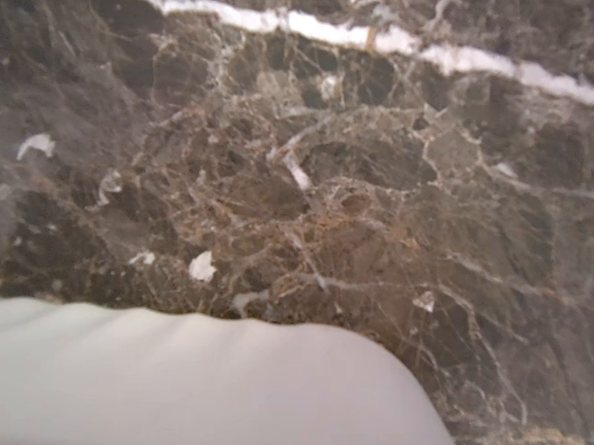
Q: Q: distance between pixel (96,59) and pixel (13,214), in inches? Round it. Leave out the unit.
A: 2
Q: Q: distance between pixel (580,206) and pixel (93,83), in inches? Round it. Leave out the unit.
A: 6
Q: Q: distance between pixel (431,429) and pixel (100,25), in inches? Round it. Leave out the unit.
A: 6
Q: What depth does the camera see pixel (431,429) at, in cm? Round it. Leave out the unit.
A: 8
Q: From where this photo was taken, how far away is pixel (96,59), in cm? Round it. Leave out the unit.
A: 10
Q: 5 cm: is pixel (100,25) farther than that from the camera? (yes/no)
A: yes
